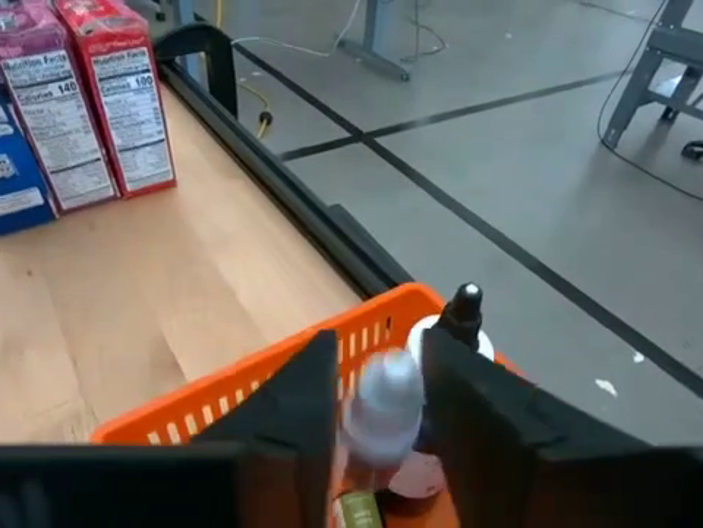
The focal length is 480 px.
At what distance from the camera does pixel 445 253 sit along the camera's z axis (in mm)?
1664

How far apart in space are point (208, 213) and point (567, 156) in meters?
2.280

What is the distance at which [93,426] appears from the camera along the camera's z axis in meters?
0.217

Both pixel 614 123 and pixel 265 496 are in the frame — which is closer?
pixel 265 496

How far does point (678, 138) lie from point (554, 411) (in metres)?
3.035

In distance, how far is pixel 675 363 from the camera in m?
1.384

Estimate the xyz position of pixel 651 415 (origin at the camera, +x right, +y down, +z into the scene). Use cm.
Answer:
(77.5, 39.3, 124.5)

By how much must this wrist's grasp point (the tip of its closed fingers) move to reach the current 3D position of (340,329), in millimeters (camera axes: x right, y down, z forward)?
(-11, 9, 96)

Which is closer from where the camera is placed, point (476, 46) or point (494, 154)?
point (494, 154)

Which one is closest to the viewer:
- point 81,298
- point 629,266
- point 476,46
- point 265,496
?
point 265,496

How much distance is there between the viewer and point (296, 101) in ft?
8.119

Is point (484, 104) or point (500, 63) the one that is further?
point (500, 63)

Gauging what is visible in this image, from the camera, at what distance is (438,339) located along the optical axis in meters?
0.099

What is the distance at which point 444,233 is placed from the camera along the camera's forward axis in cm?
174.2

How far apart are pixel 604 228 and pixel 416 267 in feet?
2.686

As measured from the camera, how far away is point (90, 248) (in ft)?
1.002

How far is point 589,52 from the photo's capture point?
3389 mm

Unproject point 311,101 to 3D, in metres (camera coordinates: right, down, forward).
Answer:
(-0.214, -0.852, 2.489)

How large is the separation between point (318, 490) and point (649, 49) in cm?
261.6

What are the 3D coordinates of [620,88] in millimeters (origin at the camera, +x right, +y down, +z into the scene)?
(1645, -1073, 2955)

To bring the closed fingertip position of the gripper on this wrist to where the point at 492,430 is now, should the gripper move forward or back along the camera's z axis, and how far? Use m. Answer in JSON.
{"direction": "back", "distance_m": 0.041}

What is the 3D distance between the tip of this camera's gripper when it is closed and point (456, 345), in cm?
2.1

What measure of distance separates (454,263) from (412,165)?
0.631 m

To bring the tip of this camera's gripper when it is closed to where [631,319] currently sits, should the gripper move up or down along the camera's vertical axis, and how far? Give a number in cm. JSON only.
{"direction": "down", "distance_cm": 15.3}

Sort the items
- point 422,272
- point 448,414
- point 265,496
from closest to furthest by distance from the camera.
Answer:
1. point 265,496
2. point 448,414
3. point 422,272

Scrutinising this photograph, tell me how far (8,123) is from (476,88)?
2841 millimetres

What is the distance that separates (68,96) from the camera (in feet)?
0.921
